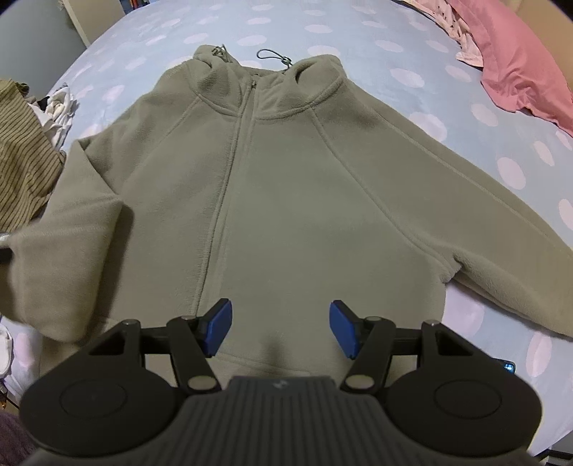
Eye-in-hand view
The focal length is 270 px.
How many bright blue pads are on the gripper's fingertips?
Two blue pads.
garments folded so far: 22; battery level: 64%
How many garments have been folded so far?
So far, 22 garments have been folded.
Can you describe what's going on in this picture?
A plain fleece jacket is spread out on a bed with a spotted, pale blue sheet, with one sleeve stretched out to the right and the other bunched up on the left. A black gripper reaches in from the bottom edge, and there is some pink fabric in the top right corner.
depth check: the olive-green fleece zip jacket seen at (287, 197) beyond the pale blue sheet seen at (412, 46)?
no
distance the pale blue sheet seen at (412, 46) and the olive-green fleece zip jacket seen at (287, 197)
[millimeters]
569 mm
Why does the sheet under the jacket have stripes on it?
The sheet doesn't have stripes; it has a pattern of pale dots.
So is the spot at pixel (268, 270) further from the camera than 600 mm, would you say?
no
